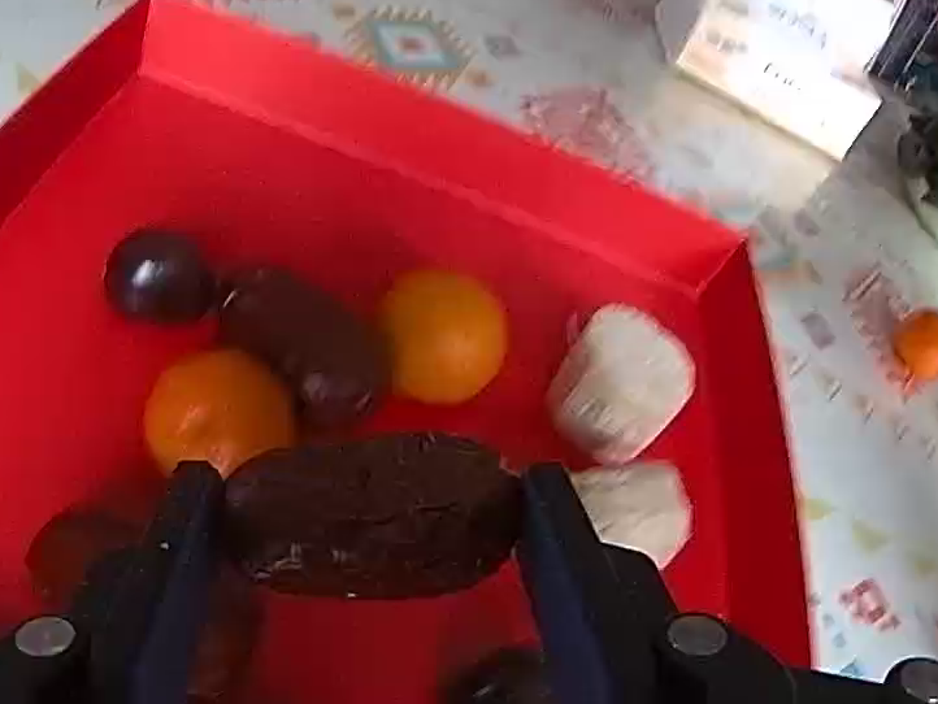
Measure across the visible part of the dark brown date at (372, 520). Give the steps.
Real size ≈ 2.4 cm
Edges: (372, 438), (372, 598)
Size in pixels = 598 - 438 = 160 px
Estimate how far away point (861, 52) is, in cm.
43.3
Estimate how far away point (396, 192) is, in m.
0.271
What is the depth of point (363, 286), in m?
0.237
